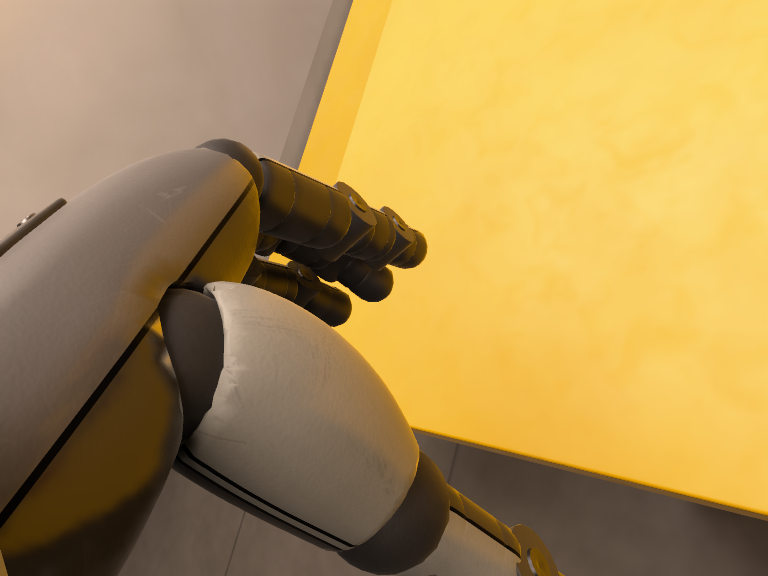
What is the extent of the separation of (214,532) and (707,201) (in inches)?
66.31

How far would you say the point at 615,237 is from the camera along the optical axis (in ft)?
1.149

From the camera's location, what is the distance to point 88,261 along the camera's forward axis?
0.239 ft

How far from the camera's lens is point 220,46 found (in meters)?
1.884

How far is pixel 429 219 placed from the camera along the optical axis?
0.451 meters

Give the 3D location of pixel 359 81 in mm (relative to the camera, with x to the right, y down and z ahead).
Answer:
(-41, -344, 1122)

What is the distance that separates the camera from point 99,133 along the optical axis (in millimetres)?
1658

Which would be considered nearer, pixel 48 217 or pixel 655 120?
pixel 48 217

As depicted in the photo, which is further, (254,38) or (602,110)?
(254,38)

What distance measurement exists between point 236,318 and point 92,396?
2.0cm

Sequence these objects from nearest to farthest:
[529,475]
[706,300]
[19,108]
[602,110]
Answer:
[706,300]
[602,110]
[529,475]
[19,108]

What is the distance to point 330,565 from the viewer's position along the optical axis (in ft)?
4.726

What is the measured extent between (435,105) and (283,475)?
440 mm

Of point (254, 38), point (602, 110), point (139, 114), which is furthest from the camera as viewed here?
point (254, 38)

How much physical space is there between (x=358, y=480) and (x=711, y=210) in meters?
0.291

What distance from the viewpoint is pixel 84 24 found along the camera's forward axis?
5.334 feet

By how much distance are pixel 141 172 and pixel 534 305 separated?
11.79 inches

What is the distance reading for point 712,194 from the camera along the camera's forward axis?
1.058 feet

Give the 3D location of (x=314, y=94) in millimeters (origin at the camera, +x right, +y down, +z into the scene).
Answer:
(-219, -610, 2119)

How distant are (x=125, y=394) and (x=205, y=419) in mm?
12

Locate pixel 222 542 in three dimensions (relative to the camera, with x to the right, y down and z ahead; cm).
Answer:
(-41.1, 64.7, 171.0)

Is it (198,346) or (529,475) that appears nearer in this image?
(198,346)

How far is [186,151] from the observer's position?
10.7 centimetres
